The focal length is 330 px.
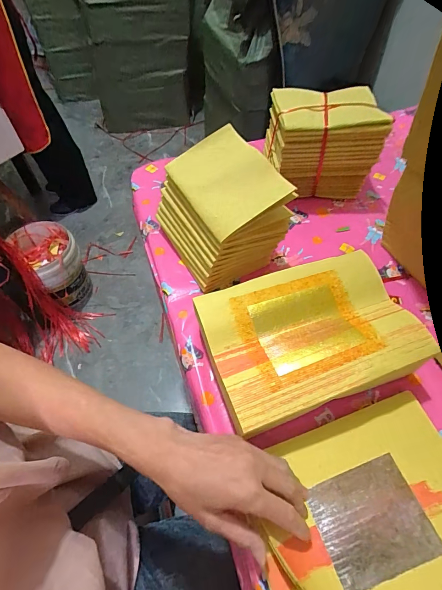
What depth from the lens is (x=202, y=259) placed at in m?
0.45

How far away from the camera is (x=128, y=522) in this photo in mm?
421

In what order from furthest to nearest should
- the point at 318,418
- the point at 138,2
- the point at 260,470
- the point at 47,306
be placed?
the point at 138,2 → the point at 47,306 → the point at 318,418 → the point at 260,470

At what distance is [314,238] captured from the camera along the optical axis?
54.0 cm

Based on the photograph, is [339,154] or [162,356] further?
[162,356]

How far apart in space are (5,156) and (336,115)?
1.08 meters

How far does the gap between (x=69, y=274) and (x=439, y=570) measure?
1217mm

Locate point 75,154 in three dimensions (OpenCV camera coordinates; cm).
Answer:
(-68.8, -66.2, 154.4)

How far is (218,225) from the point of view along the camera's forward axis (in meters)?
0.40

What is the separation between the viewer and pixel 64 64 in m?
1.96

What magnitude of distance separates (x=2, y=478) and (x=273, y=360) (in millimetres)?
245

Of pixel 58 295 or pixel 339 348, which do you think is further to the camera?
pixel 58 295

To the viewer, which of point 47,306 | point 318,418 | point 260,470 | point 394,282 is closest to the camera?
point 260,470

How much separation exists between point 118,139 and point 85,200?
20.56 inches

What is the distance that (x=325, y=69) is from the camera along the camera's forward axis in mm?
1196

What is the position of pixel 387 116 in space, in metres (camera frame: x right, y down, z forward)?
(0.238, -0.255, 0.467)

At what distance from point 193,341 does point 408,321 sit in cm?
25.9

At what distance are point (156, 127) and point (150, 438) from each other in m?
2.04

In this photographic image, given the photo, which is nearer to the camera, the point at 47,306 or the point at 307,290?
the point at 307,290

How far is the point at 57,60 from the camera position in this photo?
2.02 meters

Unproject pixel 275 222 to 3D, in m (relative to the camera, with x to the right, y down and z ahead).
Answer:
(0.070, -0.094, 0.423)

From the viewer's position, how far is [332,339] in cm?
35.8

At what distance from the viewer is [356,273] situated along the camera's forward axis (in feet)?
1.34
